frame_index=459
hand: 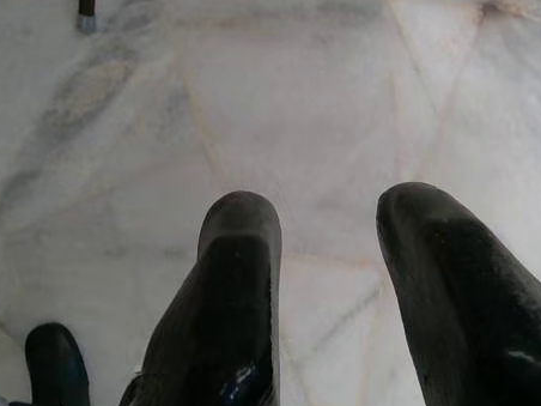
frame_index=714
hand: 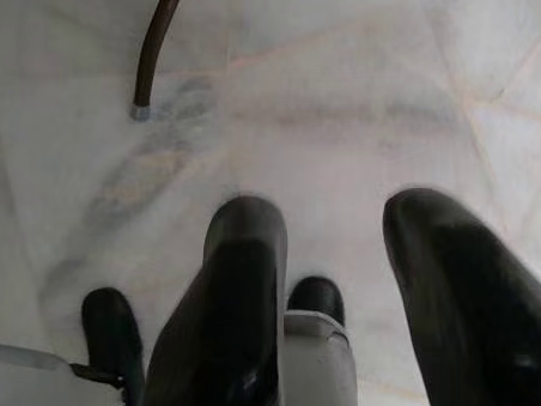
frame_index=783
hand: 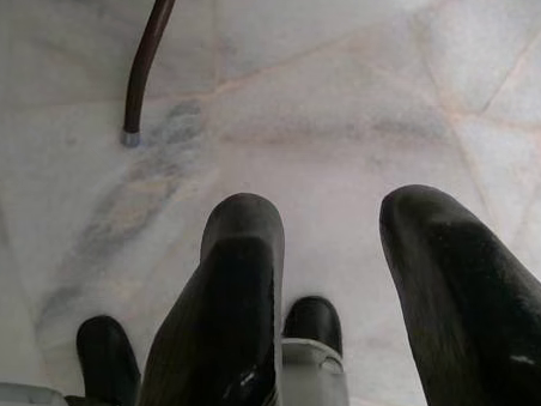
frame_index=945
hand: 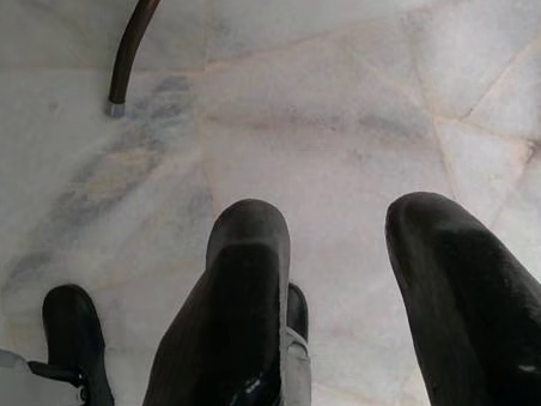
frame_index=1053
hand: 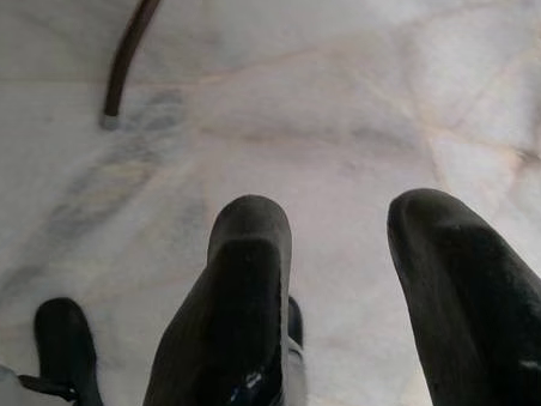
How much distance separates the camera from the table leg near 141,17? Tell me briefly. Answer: Somewhere near 56.6cm.
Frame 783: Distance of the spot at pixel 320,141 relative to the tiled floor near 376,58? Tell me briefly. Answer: Roughly 13.5cm in a straight line.
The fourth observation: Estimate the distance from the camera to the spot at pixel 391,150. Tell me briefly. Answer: Roughly 62.8cm from the viewpoint.
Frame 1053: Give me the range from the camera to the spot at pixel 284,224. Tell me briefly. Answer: Roughly 10.1cm from the viewpoint.
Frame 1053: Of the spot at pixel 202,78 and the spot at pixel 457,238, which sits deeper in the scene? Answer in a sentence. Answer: The spot at pixel 202,78, it's more distant.
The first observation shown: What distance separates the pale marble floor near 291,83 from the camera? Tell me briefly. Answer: Roughly 65.9cm from the viewpoint.
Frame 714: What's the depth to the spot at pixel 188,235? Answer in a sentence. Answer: I'd say 64.2cm.
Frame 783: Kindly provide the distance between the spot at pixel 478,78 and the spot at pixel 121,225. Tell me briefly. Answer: 50.8cm or so.
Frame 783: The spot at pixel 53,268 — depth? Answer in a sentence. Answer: The camera is 66.2cm from the spot at pixel 53,268.
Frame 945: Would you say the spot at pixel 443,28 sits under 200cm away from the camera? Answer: yes
